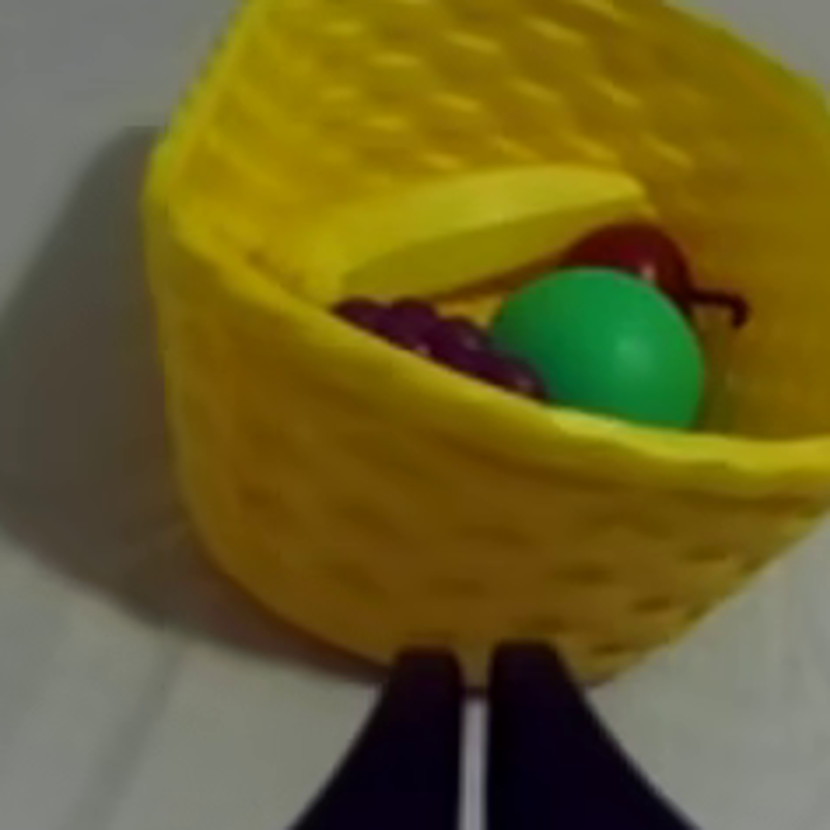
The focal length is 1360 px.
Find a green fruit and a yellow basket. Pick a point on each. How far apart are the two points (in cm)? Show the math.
Green fruit: at (597, 330), depth ≈ 35.6 cm
Yellow basket: at (432, 513), depth ≈ 26.8 cm
Gap in the image plane ≈ 5.7 cm
Depth gap = 35.6 - 26.8 = 8.8 cm
Straight-line distance = √(gap in the image plane² + depth gap²) = √(5.7² + 8.8²) = 10.5 cm
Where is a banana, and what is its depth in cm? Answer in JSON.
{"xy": [450, 232], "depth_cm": 43.3}
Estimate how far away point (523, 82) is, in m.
0.447
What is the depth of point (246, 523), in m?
0.299
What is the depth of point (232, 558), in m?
0.311
